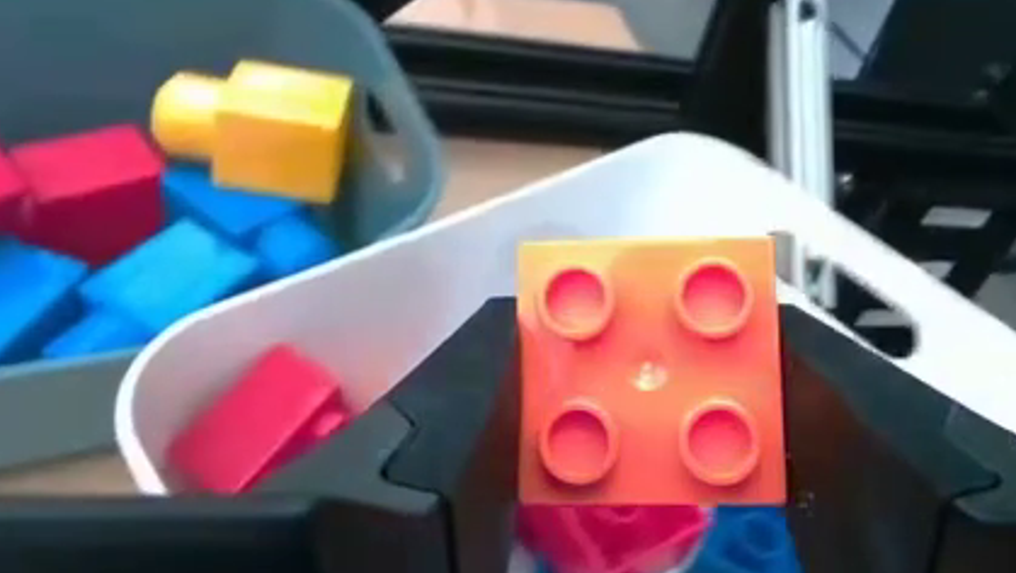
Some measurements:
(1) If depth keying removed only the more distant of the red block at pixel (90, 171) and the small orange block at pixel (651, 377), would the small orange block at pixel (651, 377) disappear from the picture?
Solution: No
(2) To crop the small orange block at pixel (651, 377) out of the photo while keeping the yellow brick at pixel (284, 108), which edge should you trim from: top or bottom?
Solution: Bottom
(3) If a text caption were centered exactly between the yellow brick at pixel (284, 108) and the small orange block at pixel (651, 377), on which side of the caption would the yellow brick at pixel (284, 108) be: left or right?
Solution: Left
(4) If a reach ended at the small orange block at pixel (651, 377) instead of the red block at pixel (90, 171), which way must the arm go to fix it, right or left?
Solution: Left
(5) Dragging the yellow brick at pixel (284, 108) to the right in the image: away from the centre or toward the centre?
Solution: Toward the centre
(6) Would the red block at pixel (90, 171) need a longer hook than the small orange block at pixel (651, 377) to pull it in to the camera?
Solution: Yes
